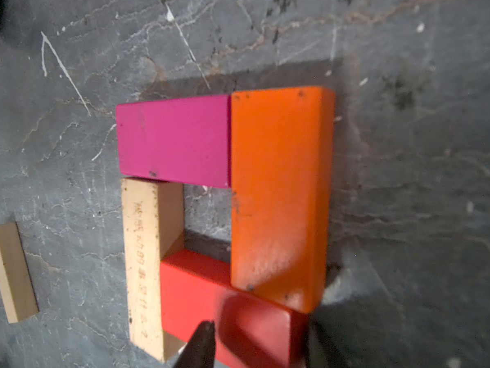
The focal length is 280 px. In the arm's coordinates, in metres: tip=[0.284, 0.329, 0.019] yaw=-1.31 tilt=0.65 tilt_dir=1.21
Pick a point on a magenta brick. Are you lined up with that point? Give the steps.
Magenta brick: pixel (173, 134)
Spot straight below the gripper: (265, 335)
Error right in the picture ≈ -0.035 m
Error up in the picture ≈ 0.064 m
Picture right, in the arm's axes = (cos(yaw), sin(yaw)) = (cos(-1.31), sin(-1.31)) = (0.258, -0.966)
Picture up, in the arm's axes = (-sin(yaw), cos(yaw)) = (0.966, 0.258)
Move = error right × picture right + error up × picture up = -0.035 × (0.258, -0.966) + 0.064 × (0.966, 0.258) = (0.053, 0.050) m
Goal = tip + move = (0.284, 0.329) + (0.053, 0.050) = (0.337, 0.379) m
Distance to move = √(0.053² + 0.050²) = 0.073 m
Lined up (within 0.02 m)? 0.073 ≥ 0.02, so no
